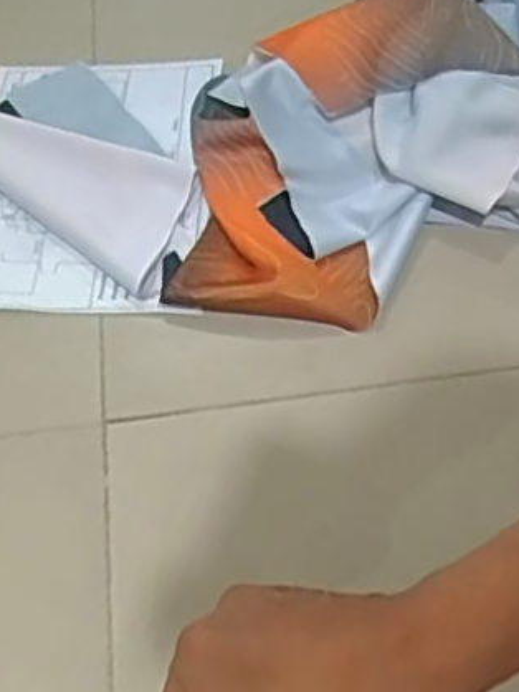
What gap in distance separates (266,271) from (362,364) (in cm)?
7.5

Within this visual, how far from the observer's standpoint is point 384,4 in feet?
1.977

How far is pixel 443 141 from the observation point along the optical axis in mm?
574

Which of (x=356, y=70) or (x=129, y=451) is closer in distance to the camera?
(x=129, y=451)

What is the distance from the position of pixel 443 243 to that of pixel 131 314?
192mm

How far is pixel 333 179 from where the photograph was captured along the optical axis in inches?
23.30

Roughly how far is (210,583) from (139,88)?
33.5cm

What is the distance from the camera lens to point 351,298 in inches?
21.87

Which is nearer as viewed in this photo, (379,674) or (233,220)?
(379,674)

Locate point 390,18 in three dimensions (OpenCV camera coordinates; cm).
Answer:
(8.4, -20.8, 59.8)

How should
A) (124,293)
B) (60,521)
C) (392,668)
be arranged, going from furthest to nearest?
(124,293) > (60,521) > (392,668)

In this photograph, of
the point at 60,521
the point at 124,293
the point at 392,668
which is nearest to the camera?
the point at 392,668

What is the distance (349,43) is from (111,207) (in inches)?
7.28

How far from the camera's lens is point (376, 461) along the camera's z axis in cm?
51.2

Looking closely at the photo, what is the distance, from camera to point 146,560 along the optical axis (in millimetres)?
499

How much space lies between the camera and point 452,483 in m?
0.506

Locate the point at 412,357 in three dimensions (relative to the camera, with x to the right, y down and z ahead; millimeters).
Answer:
(85, 6, 539)

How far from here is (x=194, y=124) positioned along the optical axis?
23.66 inches

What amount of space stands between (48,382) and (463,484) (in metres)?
0.230

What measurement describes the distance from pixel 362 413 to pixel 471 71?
8.71 inches

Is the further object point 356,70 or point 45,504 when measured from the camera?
point 356,70

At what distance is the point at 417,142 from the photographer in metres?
0.575

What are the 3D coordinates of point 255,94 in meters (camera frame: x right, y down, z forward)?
(-0.003, -0.157, 0.591)
